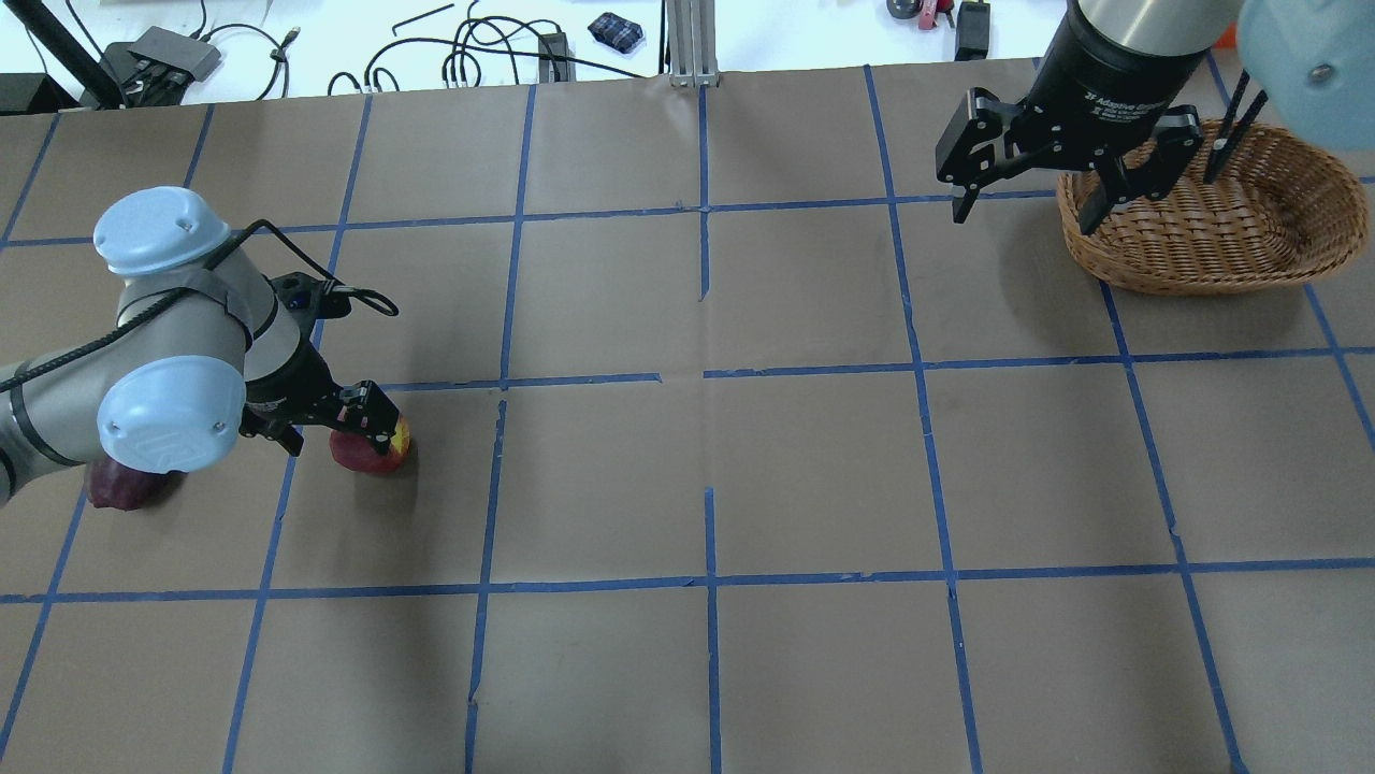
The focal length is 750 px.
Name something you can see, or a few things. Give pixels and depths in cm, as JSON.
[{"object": "aluminium frame post", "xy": [693, 43], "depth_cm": 99.9}, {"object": "black monitor stand", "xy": [19, 92], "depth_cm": 116.8}, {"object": "grey usb hub", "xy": [157, 69], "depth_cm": 122.8}]
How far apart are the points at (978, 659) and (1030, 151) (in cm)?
50.1
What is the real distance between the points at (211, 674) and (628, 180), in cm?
74.2
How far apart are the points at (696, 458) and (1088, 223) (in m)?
0.46
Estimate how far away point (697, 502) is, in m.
0.82
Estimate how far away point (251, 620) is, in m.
0.80
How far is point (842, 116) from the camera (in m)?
1.03
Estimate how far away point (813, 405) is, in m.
0.86
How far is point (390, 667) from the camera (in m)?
0.77
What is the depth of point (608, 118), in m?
1.05
